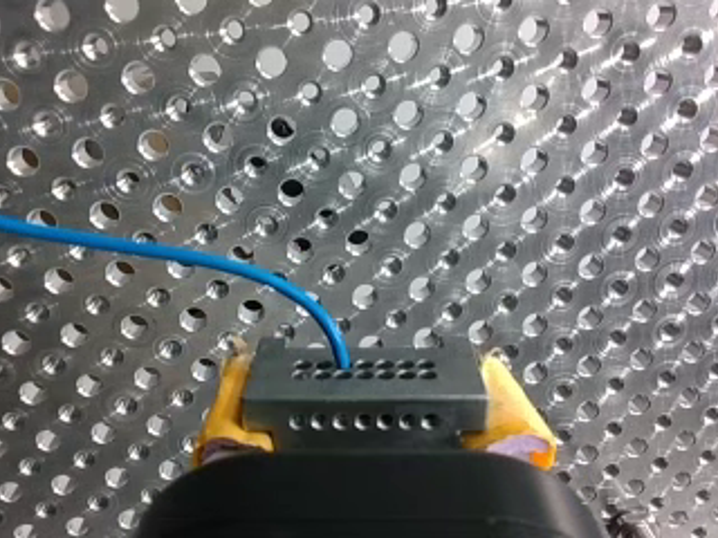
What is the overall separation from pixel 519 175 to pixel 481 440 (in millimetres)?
132

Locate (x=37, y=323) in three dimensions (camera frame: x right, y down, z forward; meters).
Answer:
(-0.109, 0.019, 0.228)

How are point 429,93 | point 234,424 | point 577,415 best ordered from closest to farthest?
point 234,424 < point 429,93 < point 577,415

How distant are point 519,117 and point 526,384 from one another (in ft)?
0.325

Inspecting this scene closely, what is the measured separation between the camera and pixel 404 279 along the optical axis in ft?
0.768

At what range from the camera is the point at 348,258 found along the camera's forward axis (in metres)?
0.230

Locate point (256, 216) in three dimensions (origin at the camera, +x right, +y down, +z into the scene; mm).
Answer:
(-34, -17, 222)

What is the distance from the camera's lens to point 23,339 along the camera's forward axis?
0.757 feet

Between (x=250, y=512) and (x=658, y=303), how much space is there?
21.0cm

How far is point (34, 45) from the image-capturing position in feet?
0.650

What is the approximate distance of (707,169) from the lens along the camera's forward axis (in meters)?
0.231

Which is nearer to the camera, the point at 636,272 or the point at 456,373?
the point at 456,373

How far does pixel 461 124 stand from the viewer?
0.713ft

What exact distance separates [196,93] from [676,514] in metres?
0.253

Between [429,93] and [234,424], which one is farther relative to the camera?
[429,93]

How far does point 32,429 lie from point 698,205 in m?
0.248

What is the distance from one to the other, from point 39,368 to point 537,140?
186mm

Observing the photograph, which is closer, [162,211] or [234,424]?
[234,424]

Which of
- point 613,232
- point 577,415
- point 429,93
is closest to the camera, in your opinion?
point 429,93

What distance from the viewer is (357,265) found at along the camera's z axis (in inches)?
9.09

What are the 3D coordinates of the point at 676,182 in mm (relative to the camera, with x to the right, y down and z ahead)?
(107, -29, 231)

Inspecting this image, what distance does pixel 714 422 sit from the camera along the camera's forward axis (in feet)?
0.879

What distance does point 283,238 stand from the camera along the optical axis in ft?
0.739
